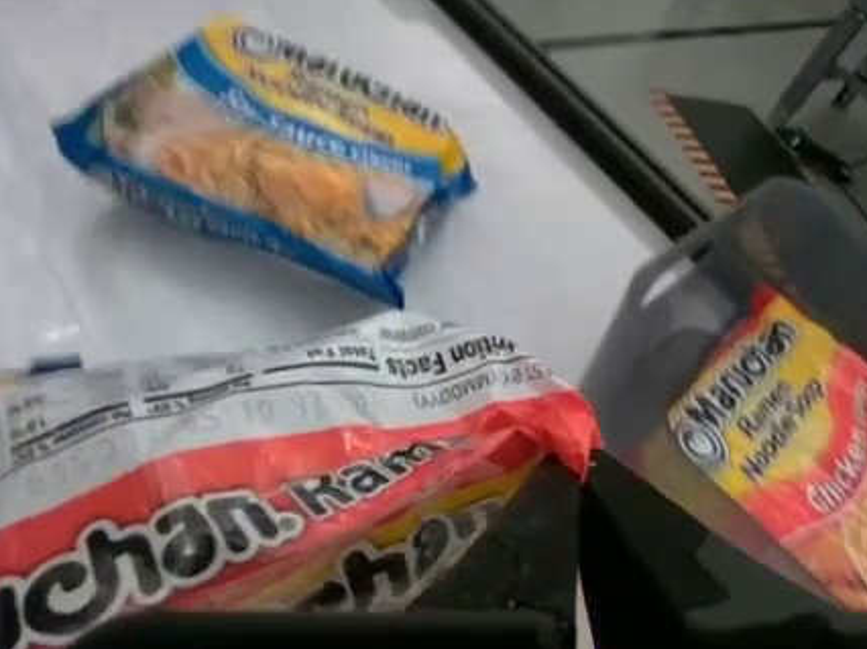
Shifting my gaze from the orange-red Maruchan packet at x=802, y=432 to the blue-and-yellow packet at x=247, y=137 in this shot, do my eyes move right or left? Left.
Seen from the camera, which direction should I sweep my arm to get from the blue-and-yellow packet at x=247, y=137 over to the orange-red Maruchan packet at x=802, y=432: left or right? Right.
